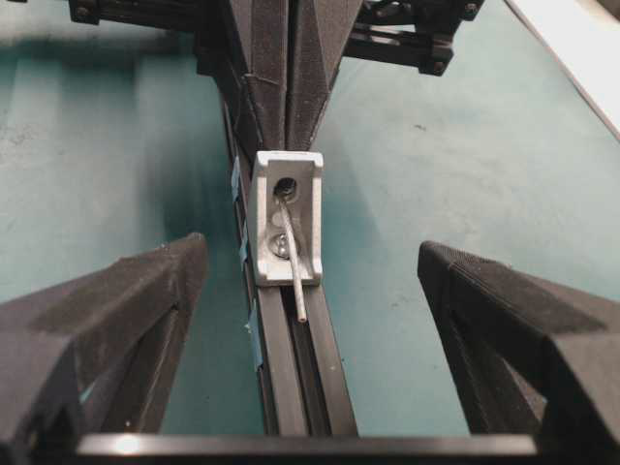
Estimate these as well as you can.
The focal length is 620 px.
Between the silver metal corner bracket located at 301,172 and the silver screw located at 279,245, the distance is 0.022 metres.
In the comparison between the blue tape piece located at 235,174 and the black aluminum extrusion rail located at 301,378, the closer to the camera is the black aluminum extrusion rail.
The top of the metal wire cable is 0.045 metres above the table.
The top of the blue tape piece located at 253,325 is 0.028 metres above the table.
